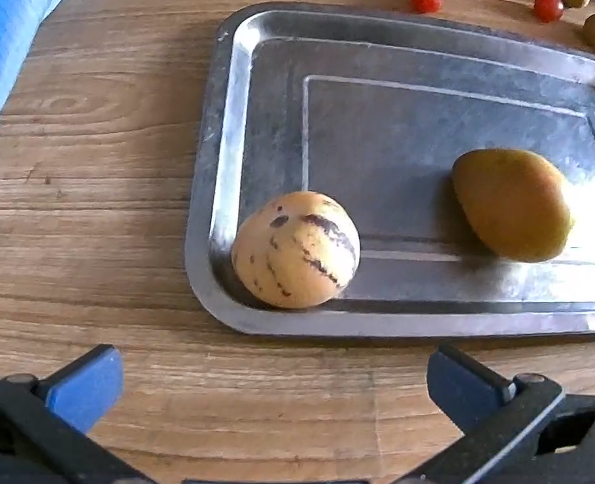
what depth is the yellow-green mango at pixel x=511, y=204 at
Answer in centimetres.
19.6
Does the gap between the lens and the surface at x=367, y=39 exceed 20 cm?
yes
Ranking the striped pale melon at pixel x=295, y=258 and the surface at x=488, y=335 by distance from the camera, which comes out farther?
surface at x=488, y=335
